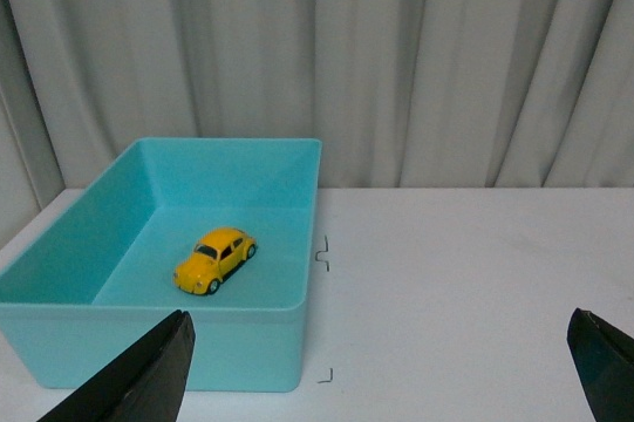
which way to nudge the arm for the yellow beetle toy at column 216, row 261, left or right Left
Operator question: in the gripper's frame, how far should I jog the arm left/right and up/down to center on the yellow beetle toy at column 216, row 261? 123 mm to the left / 205 mm down
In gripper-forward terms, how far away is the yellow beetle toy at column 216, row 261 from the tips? 305 mm
